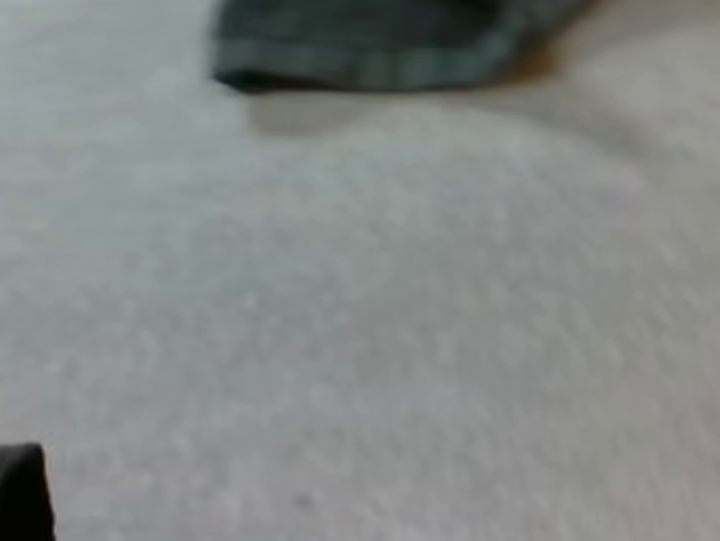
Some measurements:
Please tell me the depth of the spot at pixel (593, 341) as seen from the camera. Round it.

Close to 0.43 m.

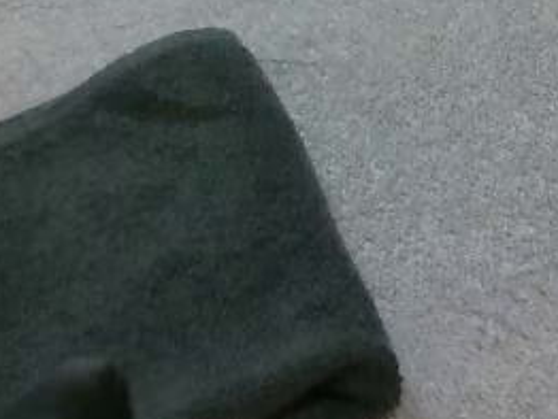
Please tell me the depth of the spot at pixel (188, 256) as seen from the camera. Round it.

Close to 0.39 m.

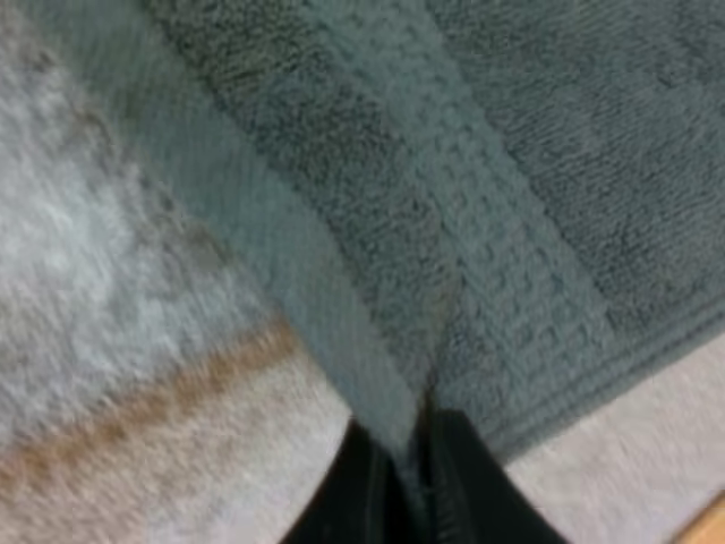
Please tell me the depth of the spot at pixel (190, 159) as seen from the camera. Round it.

Close to 0.11 m.

